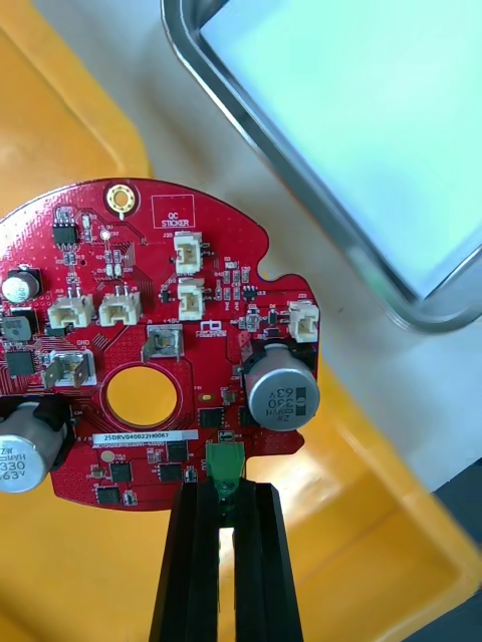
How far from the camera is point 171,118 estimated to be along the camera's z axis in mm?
233

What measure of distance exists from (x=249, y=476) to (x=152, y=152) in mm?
233

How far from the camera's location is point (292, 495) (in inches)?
11.69

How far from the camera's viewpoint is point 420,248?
254mm

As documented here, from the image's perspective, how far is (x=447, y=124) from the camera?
0.238 metres

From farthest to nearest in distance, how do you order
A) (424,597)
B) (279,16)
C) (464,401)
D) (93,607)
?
1. (93,607)
2. (464,401)
3. (424,597)
4. (279,16)

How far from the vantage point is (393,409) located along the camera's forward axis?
289 millimetres

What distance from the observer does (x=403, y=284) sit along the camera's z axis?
259 mm

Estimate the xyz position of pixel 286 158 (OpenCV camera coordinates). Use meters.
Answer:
(0.030, -0.083, 0.215)

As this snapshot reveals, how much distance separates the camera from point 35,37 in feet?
0.522

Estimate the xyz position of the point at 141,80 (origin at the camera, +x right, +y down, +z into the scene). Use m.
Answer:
(-0.053, -0.134, 0.227)

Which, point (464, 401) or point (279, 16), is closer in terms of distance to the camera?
point (279, 16)

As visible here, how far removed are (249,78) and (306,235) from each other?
0.097 m

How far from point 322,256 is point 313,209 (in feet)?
0.151

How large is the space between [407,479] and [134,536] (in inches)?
8.00

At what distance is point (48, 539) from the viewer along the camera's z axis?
294mm

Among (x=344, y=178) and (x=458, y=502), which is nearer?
(x=344, y=178)

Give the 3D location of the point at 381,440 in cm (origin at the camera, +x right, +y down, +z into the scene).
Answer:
(8.2, 7.1, 21.6)

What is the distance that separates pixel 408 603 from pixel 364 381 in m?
0.145

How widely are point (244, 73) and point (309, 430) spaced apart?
235mm

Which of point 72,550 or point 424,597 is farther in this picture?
point 72,550

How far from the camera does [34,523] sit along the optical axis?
0.290 metres

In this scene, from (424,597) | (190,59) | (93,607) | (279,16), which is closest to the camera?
(190,59)
